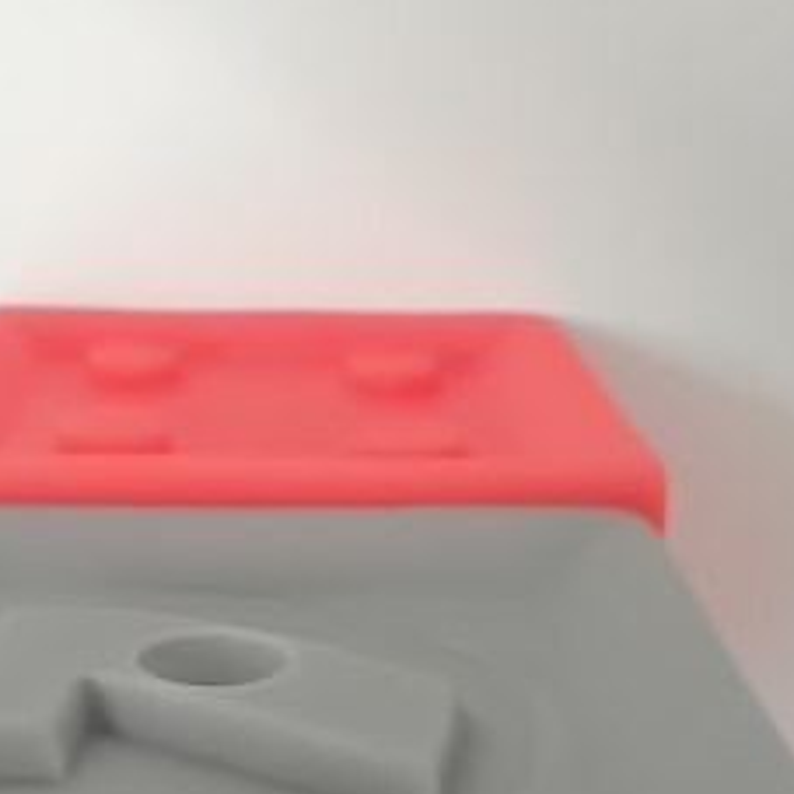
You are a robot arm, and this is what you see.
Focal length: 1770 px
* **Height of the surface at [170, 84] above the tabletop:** 0.0 cm
